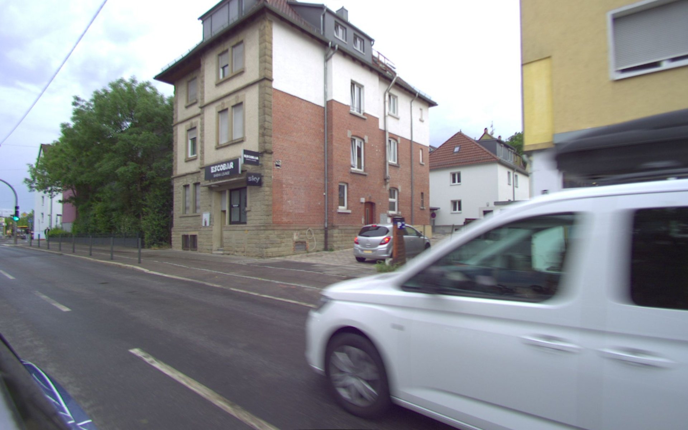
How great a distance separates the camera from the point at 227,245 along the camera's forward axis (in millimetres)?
17359

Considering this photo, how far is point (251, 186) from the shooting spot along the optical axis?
16190 millimetres

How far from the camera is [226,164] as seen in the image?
1695cm

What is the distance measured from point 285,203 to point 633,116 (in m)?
12.6

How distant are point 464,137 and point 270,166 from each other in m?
27.6

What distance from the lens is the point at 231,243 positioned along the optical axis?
1709cm

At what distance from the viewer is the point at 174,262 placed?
14255 millimetres

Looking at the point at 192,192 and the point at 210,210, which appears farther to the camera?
the point at 192,192

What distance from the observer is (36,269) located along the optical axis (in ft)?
41.4

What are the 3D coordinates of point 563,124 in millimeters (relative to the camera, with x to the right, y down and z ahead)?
(5170, -2002, 8214)

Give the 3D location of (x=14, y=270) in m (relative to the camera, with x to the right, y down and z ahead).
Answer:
(-11.19, 1.89, 12.33)

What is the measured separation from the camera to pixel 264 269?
1213 cm

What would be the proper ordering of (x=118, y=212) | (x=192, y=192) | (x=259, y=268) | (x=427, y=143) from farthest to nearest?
1. (x=118, y=212)
2. (x=427, y=143)
3. (x=192, y=192)
4. (x=259, y=268)

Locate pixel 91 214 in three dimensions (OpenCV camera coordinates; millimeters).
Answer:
(-20742, 38, 30064)

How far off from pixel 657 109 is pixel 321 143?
13.5 meters

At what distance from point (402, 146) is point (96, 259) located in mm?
18649

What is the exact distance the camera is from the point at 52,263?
48.4 ft

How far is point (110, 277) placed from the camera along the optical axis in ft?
35.1

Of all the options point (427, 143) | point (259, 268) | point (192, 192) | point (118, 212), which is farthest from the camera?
point (118, 212)

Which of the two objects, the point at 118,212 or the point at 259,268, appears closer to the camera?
the point at 259,268

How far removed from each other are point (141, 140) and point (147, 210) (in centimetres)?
438

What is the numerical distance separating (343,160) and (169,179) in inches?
468

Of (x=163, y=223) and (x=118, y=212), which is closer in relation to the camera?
(x=163, y=223)
